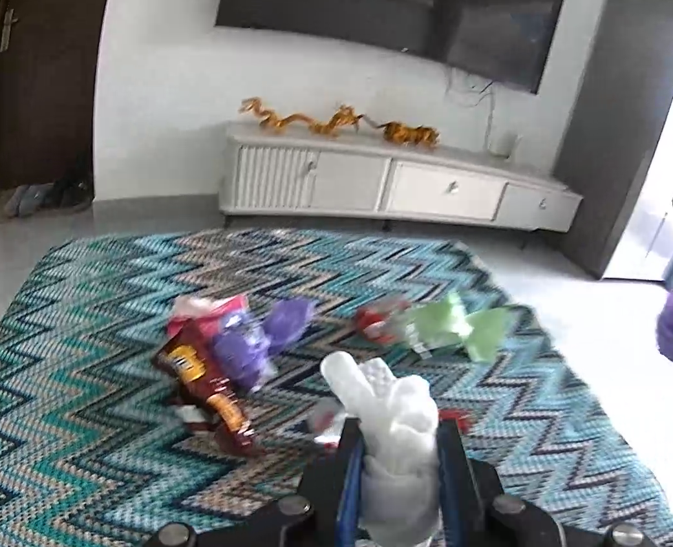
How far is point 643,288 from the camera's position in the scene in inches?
75.93

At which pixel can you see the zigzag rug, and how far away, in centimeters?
[83,439], 22.1 centimeters

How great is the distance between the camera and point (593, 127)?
1.820 meters

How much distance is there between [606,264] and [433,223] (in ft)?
3.228

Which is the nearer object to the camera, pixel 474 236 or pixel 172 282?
pixel 172 282

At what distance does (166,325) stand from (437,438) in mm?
298

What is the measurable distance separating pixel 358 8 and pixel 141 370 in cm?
162.2

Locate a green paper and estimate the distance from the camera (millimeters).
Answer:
[459,325], 330 millimeters

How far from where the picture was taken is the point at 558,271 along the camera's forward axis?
1833 millimetres

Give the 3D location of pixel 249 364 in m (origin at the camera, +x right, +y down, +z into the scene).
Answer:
(-0.063, 0.063, 0.273)

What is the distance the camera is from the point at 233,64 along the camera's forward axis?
1433 millimetres

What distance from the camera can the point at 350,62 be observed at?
5.088 ft

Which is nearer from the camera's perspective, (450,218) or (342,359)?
(342,359)

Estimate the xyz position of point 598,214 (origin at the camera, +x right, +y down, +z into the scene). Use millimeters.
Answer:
(1411, -371, 1821)

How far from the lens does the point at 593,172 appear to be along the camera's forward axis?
6.063ft

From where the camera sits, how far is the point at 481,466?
8.6 cm

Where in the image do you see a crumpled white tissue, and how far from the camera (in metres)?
[391,406], 0.112 metres

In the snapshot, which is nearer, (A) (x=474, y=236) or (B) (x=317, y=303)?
(B) (x=317, y=303)

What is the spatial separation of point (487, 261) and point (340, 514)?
5.975ft

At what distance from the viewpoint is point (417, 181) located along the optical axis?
5.338ft
